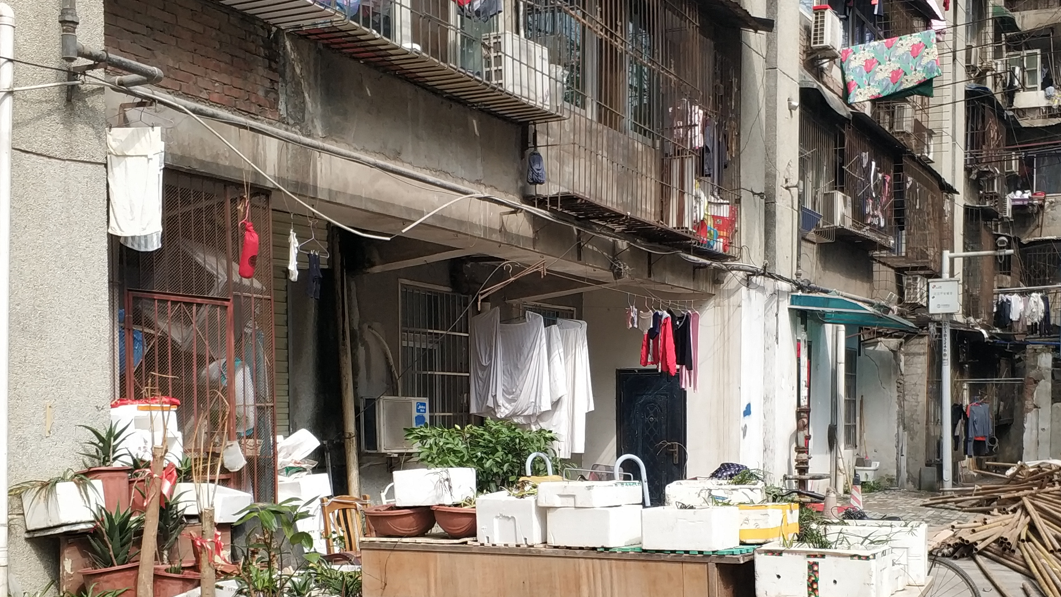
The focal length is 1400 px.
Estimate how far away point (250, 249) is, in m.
8.100
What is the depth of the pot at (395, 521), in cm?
685.0
